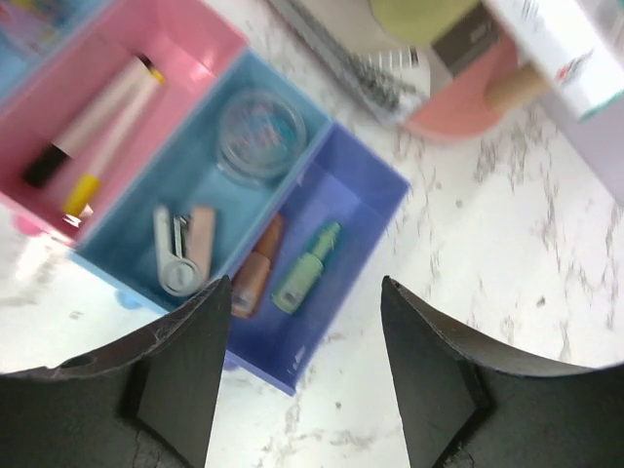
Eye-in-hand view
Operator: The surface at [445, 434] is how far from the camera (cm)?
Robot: Looks like 8 cm.
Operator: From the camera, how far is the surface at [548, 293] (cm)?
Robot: Approximately 41 cm.
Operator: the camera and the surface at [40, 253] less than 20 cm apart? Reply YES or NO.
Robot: NO
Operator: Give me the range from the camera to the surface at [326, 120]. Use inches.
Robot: Somewhere near 10 in.
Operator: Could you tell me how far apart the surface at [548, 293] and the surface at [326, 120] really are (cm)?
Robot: That's roughly 32 cm.
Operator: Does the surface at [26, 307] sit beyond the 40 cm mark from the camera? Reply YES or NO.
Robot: NO
